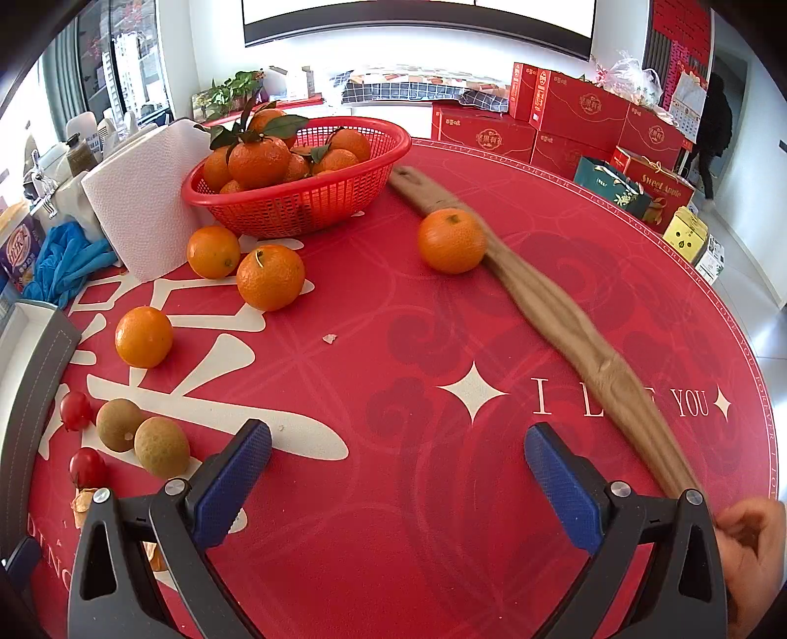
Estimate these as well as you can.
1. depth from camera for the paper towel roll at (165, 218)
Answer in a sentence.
The paper towel roll at (165, 218) is at a depth of 150mm.
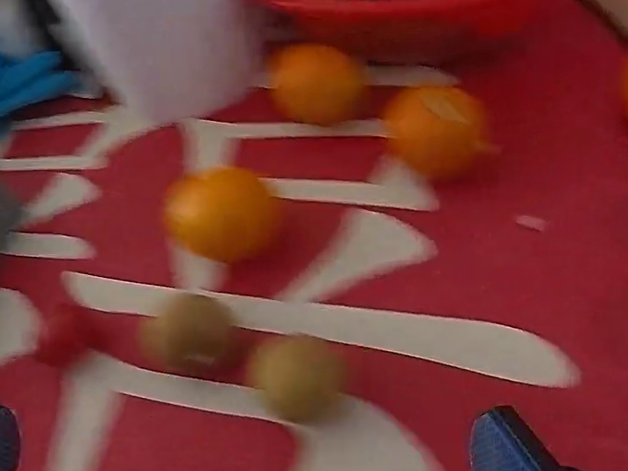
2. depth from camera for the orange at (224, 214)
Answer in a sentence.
The orange at (224, 214) is at a depth of 177mm.
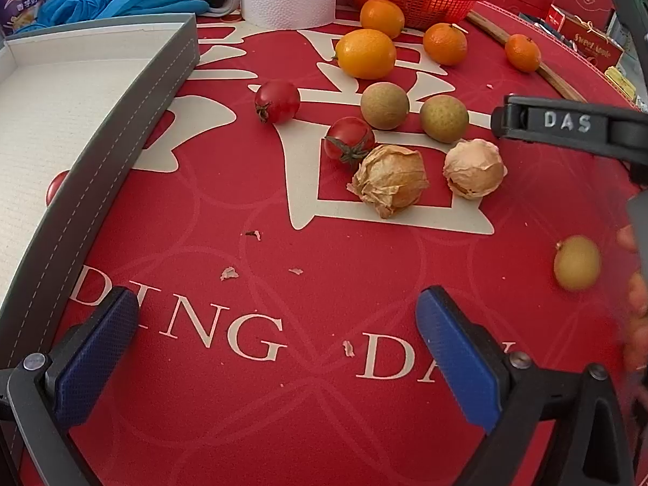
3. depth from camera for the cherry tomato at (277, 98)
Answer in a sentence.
The cherry tomato at (277, 98) is at a depth of 158mm.
